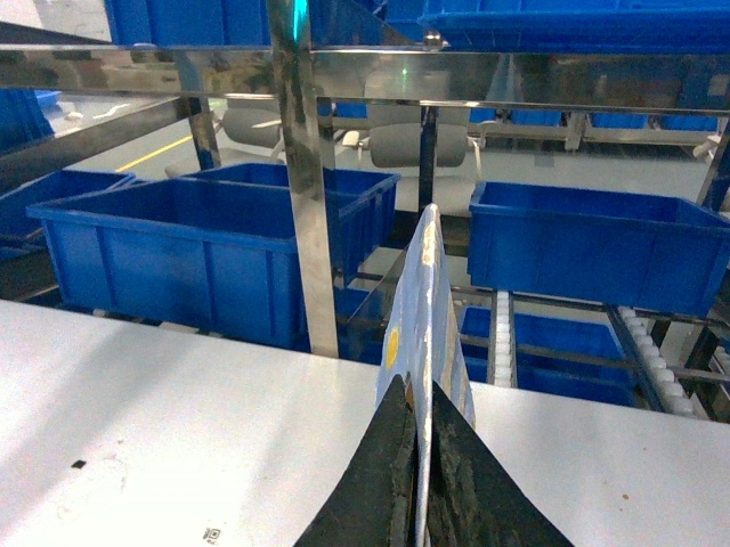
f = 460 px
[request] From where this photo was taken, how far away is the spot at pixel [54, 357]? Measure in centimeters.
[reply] around 59.5 centimeters
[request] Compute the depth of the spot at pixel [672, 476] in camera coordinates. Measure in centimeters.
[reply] around 42.8 centimeters
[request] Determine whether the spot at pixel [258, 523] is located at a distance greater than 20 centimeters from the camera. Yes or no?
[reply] yes
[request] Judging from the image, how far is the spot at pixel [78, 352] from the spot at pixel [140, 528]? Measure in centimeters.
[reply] around 30.1 centimeters
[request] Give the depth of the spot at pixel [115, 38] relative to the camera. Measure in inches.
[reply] around 30.2 inches
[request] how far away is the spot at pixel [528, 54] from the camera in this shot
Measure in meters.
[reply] around 0.340 meters
